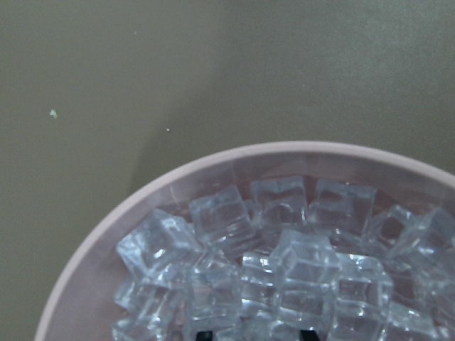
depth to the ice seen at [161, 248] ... 7 in.
